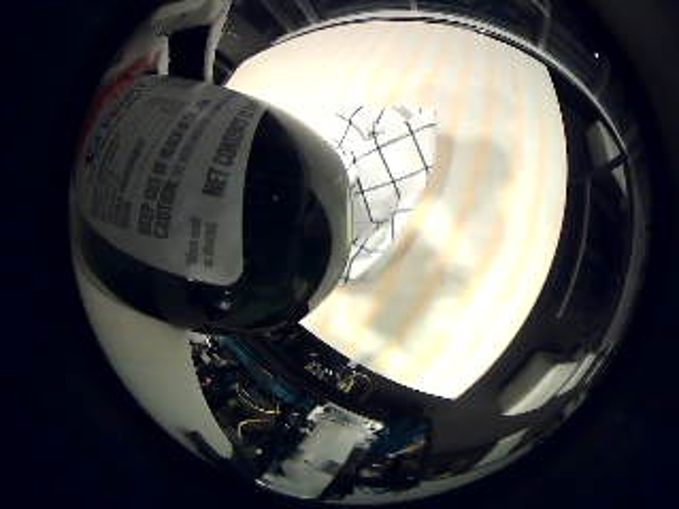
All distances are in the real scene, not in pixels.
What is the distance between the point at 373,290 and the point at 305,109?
1.455 ft

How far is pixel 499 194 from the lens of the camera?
0.166m

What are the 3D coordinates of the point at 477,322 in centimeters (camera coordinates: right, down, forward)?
(22.1, 13.1, 20.6)

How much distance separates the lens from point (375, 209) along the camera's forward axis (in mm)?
245

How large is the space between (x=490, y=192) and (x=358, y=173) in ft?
0.738

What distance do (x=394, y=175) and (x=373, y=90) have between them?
0.229 m

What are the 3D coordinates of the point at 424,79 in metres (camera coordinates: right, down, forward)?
(0.173, -0.354, 0.171)

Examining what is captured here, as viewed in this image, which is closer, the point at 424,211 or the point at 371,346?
the point at 424,211

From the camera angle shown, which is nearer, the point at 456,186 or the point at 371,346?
the point at 456,186

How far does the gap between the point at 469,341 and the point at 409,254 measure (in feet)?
0.646

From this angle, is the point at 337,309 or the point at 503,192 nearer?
the point at 503,192

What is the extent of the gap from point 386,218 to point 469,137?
21.2 centimetres

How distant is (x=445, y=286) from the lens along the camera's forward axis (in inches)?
8.81

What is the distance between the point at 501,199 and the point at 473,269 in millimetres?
124

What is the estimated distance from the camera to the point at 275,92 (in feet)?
1.112

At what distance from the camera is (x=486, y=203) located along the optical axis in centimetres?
17.9

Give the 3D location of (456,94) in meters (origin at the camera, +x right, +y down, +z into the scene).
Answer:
(0.226, -0.296, 0.153)

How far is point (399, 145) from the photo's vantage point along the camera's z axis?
0.187 meters

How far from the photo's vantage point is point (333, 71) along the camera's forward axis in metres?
0.250

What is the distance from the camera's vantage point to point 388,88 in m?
0.207

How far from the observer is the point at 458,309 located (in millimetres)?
218
